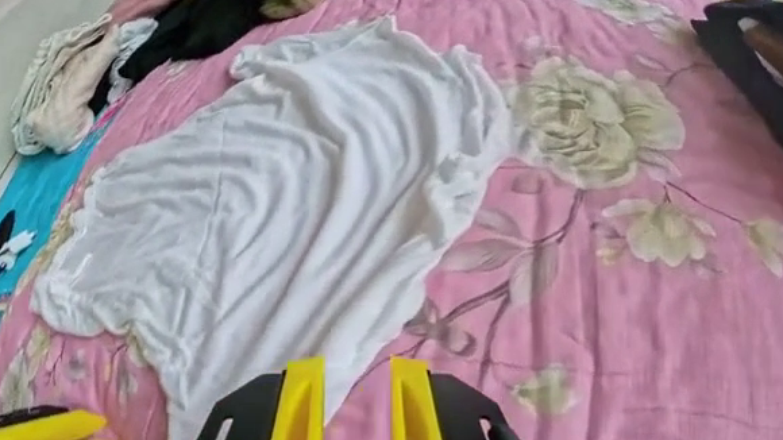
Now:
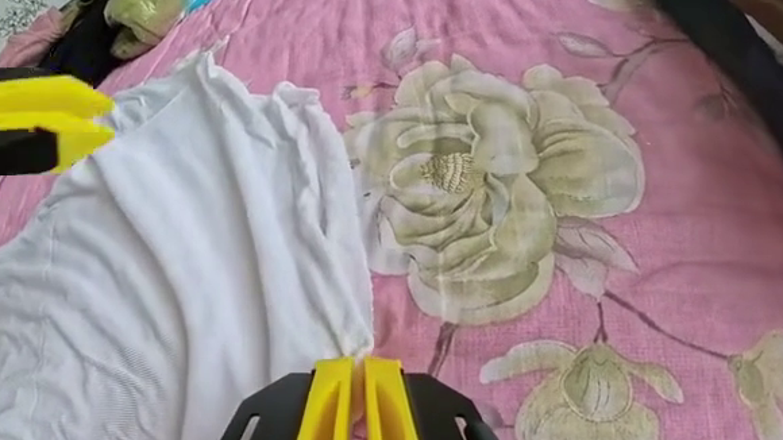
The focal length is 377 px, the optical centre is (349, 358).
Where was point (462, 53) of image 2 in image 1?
[575, 55]
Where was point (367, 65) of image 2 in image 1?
[510, 52]
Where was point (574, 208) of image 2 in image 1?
[646, 143]
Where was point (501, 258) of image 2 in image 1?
[607, 161]
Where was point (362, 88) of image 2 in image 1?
[508, 65]
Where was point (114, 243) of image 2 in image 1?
[301, 132]
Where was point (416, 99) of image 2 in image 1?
[547, 76]
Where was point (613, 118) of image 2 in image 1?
[667, 103]
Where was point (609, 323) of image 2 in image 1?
[670, 195]
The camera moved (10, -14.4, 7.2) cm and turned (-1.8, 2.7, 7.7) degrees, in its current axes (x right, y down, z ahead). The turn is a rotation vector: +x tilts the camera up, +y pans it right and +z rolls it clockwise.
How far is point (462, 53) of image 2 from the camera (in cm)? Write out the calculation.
Same point in image 1: (575, 55)
Lens distortion: too large to triangulate
Depth ≈ 20.1 cm
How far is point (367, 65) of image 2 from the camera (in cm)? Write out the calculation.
Same point in image 1: (510, 52)
Lens distortion: too large to triangulate
Depth ≈ 22.9 cm
